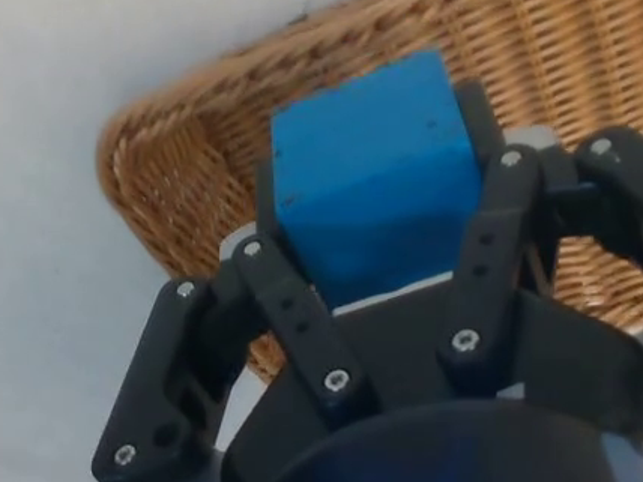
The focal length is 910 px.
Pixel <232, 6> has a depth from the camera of 0.379 meters.
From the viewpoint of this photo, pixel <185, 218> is 0.388 meters away.
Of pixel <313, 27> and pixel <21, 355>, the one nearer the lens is pixel <313, 27>.
